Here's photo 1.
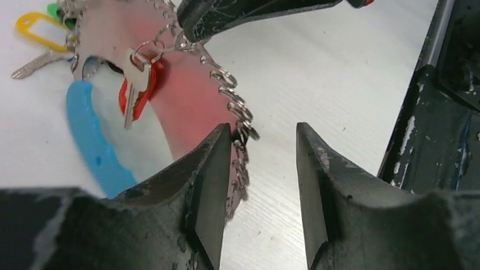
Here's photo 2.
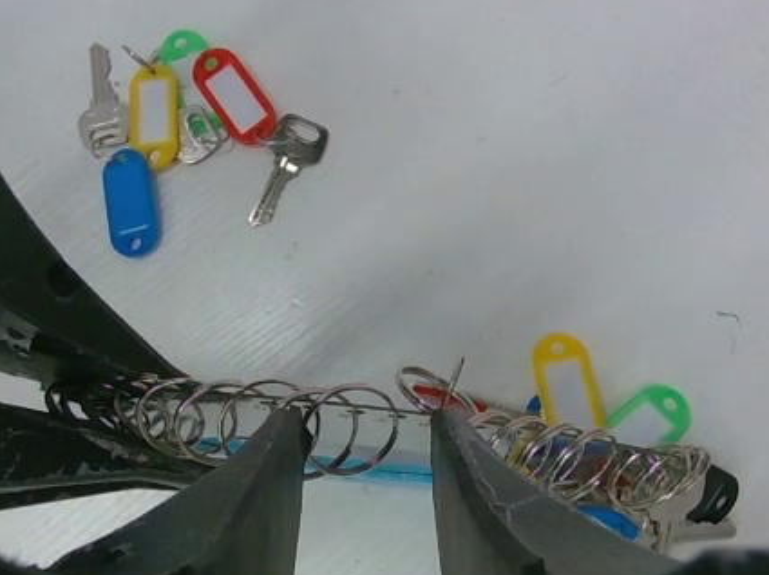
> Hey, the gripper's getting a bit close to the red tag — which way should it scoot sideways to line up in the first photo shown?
Left.
